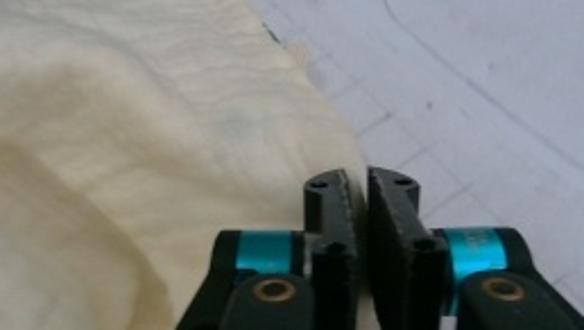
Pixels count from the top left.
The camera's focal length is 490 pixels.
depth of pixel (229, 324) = 62 millimeters
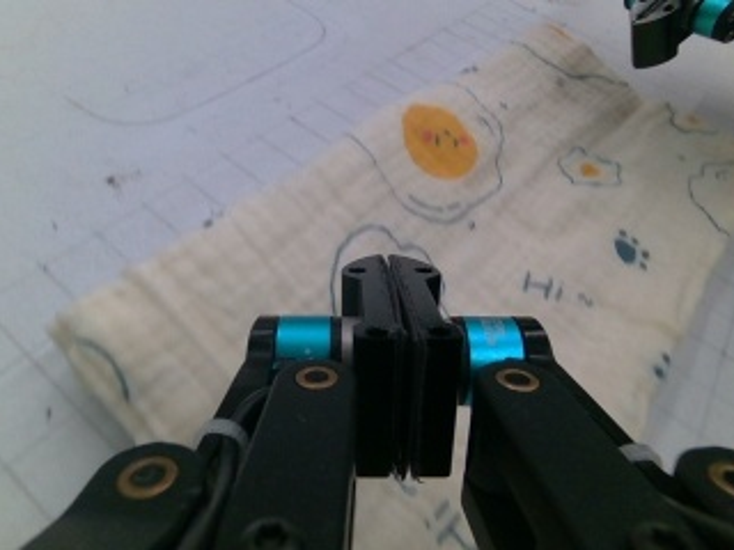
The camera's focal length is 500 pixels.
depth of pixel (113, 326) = 123 millimeters
